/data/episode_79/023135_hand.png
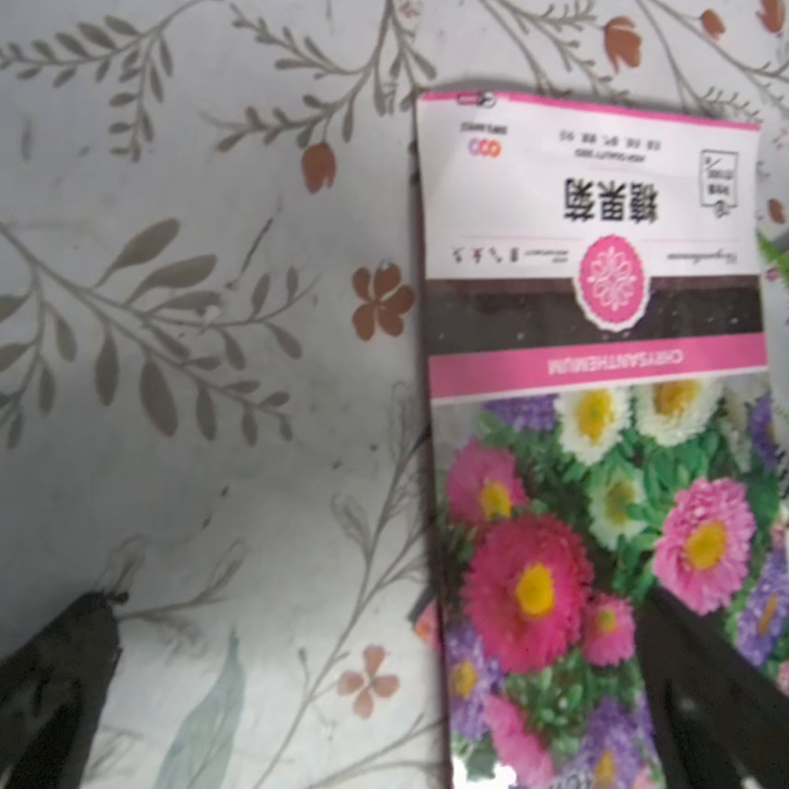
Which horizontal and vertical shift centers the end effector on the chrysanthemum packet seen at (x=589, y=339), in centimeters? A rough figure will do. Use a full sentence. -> The sideways and vertical offset from the gripper's axis to the chrysanthemum packet seen at (x=589, y=339) is 6 cm right and 2 cm up.
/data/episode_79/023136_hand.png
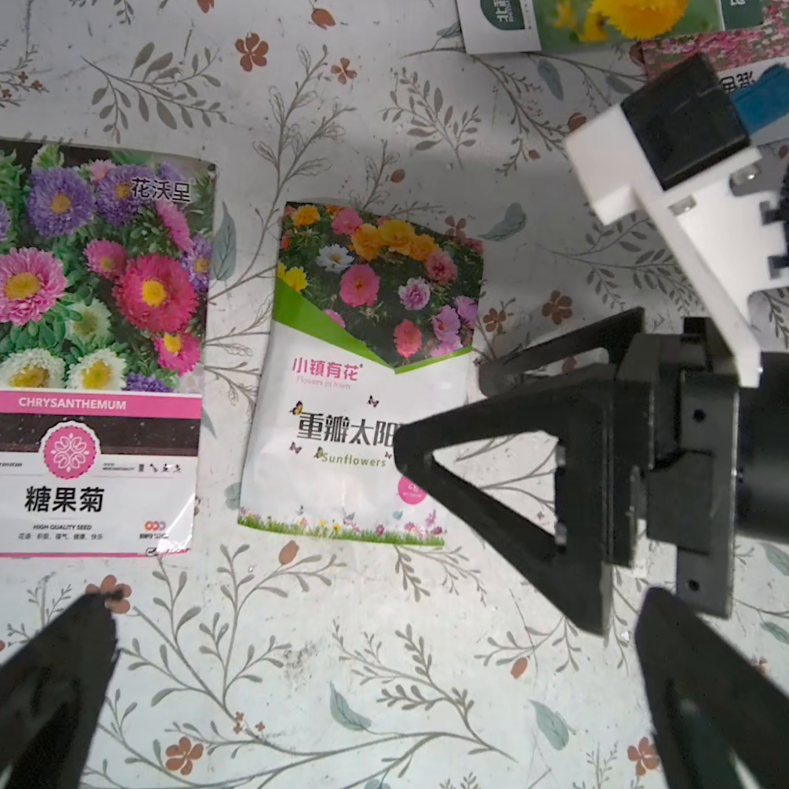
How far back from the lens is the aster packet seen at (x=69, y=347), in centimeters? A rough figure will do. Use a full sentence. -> Along the camera's viewing axis, the aster packet seen at (x=69, y=347) is 24 cm out.
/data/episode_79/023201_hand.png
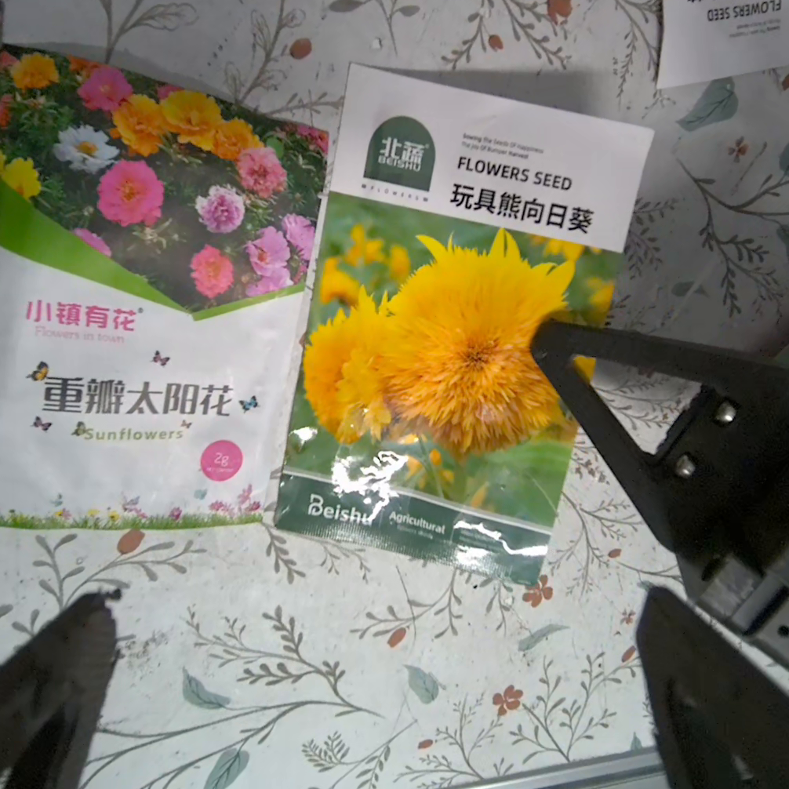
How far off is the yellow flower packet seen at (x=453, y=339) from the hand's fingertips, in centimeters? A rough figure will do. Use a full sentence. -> From the end effector fingertips to the yellow flower packet seen at (x=453, y=339) it is 12 cm.
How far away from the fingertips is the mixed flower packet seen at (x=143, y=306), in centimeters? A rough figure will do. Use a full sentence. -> The gap from the gripper tips to the mixed flower packet seen at (x=143, y=306) is around 13 cm.
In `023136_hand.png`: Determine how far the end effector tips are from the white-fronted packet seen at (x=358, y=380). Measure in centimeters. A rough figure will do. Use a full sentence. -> The gap from the gripper tips to the white-fronted packet seen at (x=358, y=380) is around 17 cm.
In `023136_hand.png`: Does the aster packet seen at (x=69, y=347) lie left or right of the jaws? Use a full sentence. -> Relative to the end effector, the aster packet seen at (x=69, y=347) falls on the left.
